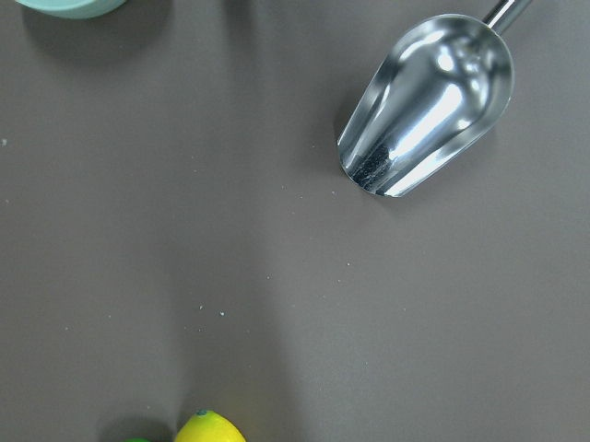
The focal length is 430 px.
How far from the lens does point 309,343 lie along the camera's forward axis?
0.374 m

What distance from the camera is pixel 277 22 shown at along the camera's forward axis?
37.1cm

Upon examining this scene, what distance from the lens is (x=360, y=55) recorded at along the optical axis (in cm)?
36.9

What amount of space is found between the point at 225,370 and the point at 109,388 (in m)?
0.107

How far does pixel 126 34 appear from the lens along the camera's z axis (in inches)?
14.81

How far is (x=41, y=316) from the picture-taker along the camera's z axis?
1.259ft

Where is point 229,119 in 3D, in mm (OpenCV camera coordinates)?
(-59, -88, 374)

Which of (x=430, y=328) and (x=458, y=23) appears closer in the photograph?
(x=458, y=23)

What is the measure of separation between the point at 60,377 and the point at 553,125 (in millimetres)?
486

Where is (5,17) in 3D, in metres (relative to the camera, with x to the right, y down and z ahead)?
(-0.261, -0.182, 0.380)

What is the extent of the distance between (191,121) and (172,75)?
0.144ft

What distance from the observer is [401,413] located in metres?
0.372

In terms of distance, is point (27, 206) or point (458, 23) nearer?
point (458, 23)

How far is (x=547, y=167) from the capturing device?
0.363 metres

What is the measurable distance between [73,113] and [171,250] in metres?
0.150

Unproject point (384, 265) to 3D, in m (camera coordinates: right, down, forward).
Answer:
(0.077, 0.040, 0.370)

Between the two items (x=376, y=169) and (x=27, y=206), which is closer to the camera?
(x=376, y=169)

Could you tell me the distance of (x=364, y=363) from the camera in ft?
1.222

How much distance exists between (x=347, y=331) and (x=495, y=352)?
0.422 feet

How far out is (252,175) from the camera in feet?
1.225

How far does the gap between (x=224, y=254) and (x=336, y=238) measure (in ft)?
0.325
